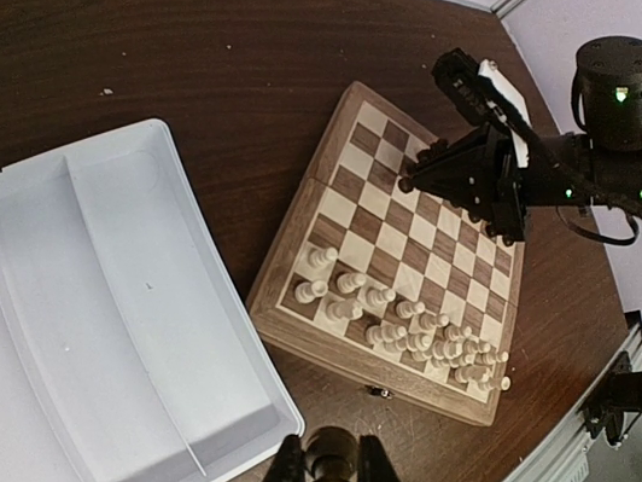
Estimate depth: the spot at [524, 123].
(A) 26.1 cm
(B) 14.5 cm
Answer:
A
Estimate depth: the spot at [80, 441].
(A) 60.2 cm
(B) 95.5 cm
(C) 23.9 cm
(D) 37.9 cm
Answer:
C
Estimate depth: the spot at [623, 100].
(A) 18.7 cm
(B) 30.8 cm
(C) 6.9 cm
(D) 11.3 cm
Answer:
A
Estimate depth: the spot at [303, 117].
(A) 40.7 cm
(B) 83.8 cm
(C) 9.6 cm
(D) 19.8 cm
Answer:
A
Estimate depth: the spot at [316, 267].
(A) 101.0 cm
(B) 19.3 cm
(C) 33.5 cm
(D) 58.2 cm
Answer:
C
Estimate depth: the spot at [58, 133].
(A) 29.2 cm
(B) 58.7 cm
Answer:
A
